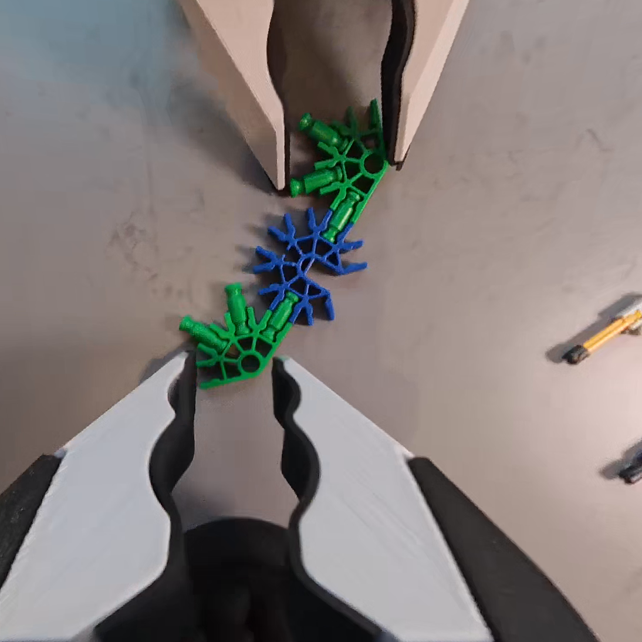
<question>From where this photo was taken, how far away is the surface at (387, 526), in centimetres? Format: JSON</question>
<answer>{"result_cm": 7.8}</answer>
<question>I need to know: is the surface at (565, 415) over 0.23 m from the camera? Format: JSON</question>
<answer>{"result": false}</answer>
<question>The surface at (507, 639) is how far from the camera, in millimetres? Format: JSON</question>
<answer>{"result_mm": 62}</answer>
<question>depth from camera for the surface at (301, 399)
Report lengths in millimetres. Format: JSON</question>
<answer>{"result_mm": 114}</answer>
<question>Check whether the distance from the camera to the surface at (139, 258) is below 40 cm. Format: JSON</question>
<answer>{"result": true}</answer>
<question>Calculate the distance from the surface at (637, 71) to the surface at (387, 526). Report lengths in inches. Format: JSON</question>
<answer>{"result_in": 7.1}</answer>
